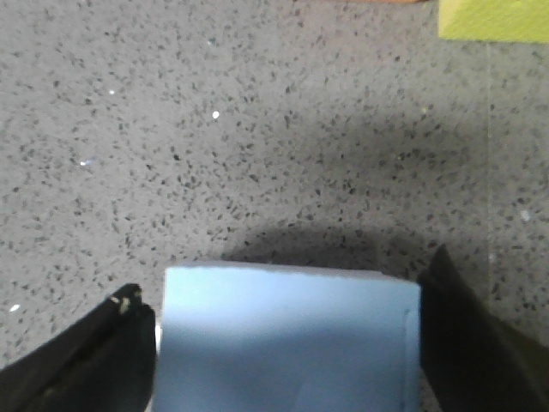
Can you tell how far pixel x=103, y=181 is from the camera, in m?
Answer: 0.167 m
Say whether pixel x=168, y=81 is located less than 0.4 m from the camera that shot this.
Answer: yes
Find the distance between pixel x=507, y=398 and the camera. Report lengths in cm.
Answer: 7.1 cm
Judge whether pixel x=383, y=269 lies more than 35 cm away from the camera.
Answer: no
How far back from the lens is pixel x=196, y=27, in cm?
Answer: 17.5 cm
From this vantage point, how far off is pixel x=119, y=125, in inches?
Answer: 6.7 in
